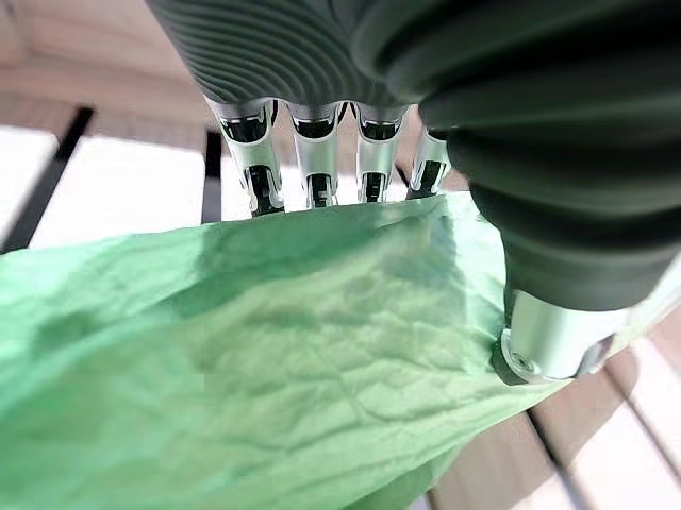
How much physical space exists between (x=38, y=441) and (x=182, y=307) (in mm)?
48

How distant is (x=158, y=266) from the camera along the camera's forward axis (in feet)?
0.385

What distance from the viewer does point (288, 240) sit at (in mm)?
124

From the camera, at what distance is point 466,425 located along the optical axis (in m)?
0.118

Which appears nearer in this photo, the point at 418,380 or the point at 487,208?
the point at 487,208

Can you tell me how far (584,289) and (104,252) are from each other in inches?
5.58

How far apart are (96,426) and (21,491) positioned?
0.068 ft

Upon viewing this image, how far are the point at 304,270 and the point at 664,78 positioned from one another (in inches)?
3.86

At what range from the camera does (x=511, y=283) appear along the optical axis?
8.2 cm

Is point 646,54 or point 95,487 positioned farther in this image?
point 95,487

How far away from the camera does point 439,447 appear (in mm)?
116

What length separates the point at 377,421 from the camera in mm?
107

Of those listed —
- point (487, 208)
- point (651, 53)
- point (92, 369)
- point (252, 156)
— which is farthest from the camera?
point (252, 156)

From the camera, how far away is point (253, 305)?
0.363 feet

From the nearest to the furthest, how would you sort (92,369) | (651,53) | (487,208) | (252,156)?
(651,53) → (487,208) → (92,369) → (252,156)

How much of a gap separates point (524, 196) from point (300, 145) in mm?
96

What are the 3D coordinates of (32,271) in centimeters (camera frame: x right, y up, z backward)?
(-11.1, 0.1, -11.7)

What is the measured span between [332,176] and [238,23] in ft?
0.276

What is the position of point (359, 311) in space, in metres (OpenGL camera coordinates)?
(0.004, -0.013, -0.116)

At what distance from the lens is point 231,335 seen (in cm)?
10.6

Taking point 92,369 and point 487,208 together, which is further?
point 92,369

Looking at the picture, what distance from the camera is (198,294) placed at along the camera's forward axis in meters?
0.111

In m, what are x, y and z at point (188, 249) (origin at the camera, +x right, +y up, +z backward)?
(-0.057, 0.009, -0.121)
